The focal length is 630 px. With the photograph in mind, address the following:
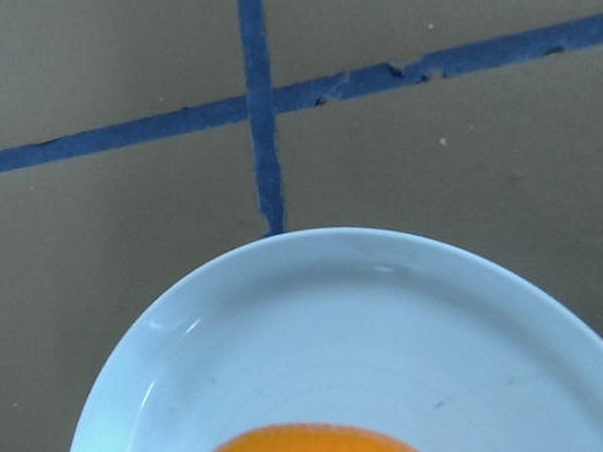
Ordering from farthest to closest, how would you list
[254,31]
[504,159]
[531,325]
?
[254,31] > [504,159] > [531,325]

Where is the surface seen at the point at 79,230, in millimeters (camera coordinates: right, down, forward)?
(-88, 2, 243)

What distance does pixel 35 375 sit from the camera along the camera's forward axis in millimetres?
241

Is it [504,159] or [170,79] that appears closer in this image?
[504,159]

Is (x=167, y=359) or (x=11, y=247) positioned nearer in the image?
(x=167, y=359)

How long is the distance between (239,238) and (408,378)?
7.4 centimetres

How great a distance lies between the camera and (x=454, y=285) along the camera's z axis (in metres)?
0.189

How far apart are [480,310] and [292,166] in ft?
0.258

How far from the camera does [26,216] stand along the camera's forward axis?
0.825 feet

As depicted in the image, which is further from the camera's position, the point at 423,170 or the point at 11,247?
the point at 11,247

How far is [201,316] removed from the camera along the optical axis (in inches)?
8.42

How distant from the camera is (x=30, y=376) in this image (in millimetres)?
241

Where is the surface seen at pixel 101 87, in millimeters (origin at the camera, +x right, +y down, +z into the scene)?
(-81, -56, 249)

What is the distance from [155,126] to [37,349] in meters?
0.099

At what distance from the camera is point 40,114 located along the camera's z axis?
0.840 ft

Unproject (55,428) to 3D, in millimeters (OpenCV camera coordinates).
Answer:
(-94, 77, 235)

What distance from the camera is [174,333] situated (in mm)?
215

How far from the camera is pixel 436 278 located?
0.191 meters

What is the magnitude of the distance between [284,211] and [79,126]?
0.315ft

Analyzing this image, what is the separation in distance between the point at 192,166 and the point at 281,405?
92 mm

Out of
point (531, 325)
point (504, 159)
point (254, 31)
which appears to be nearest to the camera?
point (531, 325)

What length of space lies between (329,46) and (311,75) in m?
0.012

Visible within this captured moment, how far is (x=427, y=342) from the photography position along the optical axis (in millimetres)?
196
